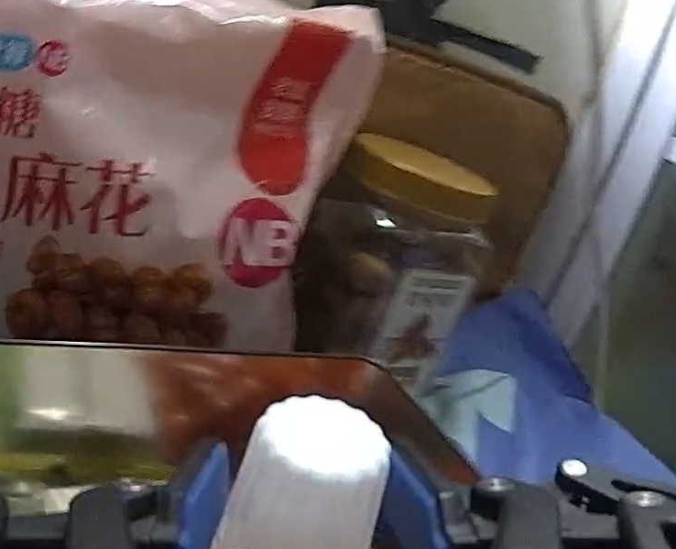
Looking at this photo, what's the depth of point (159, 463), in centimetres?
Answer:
I'd estimate 28.4cm.
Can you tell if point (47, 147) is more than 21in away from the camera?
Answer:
nope
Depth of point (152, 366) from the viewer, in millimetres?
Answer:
Approximately 263mm.
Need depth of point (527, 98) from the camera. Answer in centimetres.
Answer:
The depth is 51.6cm.
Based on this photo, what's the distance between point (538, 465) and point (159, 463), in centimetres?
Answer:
They're about 24.4cm apart.
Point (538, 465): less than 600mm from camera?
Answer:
yep
